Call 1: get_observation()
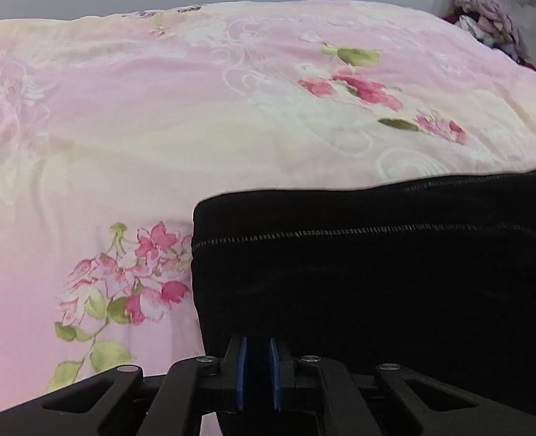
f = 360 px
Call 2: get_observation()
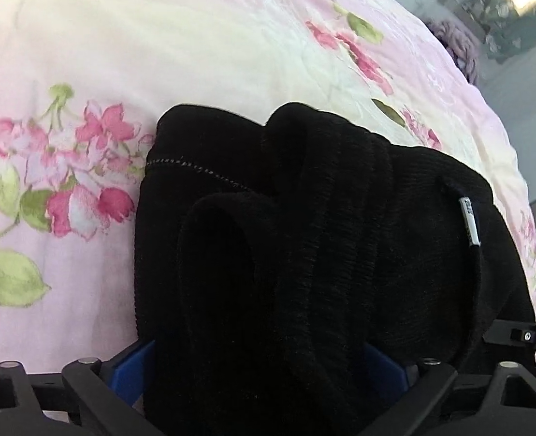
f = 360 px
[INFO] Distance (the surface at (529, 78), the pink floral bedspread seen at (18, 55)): 303.6 centimetres
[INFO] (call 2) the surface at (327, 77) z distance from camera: 31.9 centimetres
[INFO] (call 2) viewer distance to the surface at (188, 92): 21.6 centimetres
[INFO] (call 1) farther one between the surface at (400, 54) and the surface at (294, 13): the surface at (294, 13)
